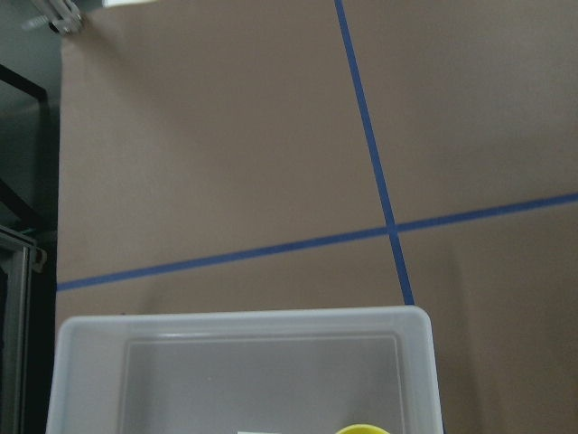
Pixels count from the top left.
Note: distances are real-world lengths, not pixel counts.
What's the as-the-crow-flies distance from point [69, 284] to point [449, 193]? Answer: The direct distance between point [69, 284] and point [449, 193] works out to 49.5 centimetres.
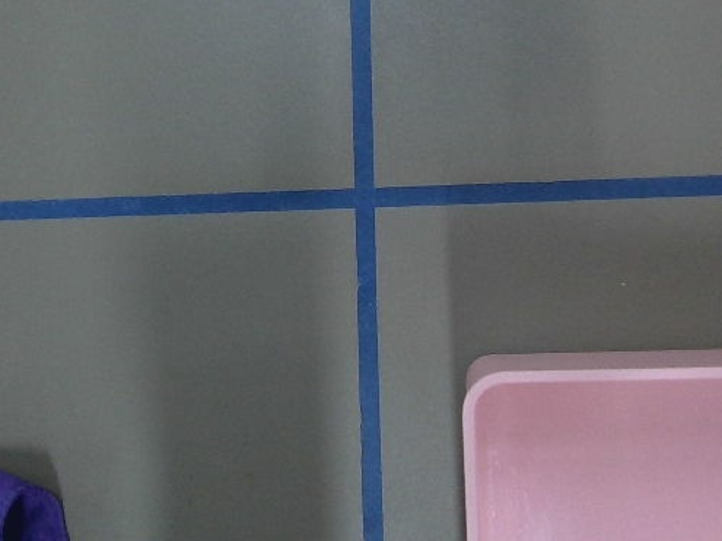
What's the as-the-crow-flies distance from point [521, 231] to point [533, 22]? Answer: The direct distance between point [521, 231] and point [533, 22] works out to 10.4 centimetres.
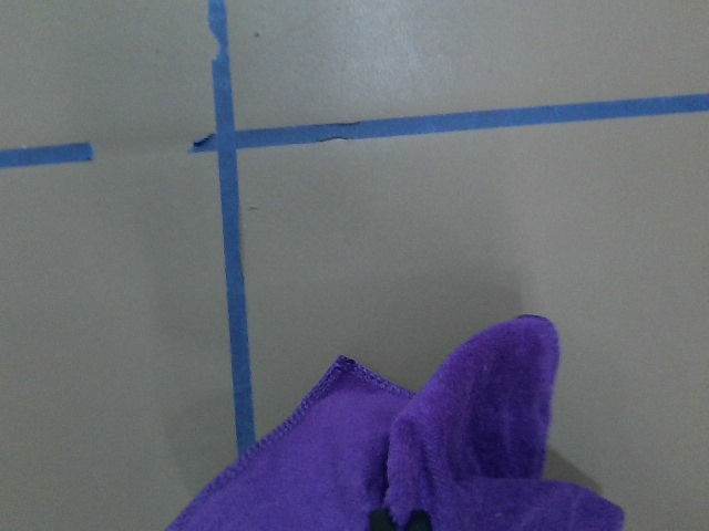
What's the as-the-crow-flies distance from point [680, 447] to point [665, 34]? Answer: The direct distance between point [680, 447] and point [665, 34] works out to 24.4 centimetres.
